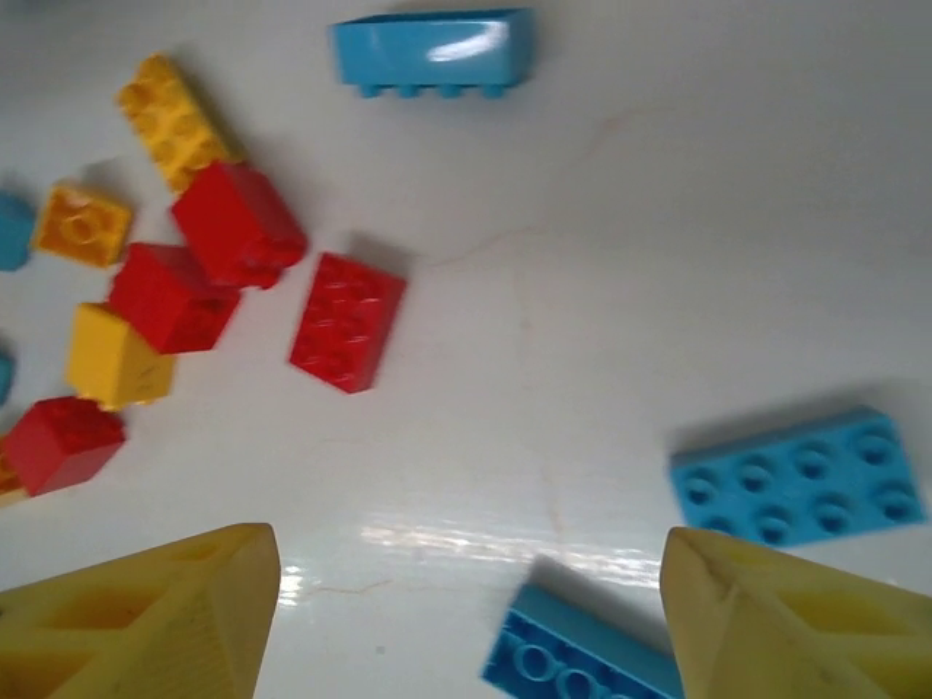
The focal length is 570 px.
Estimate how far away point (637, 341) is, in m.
0.199
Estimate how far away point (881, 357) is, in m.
0.174
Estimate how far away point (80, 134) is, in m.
0.286
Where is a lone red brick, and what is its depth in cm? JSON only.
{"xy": [347, 324], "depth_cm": 21.8}
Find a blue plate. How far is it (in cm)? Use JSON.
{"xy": [798, 478], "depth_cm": 16.5}
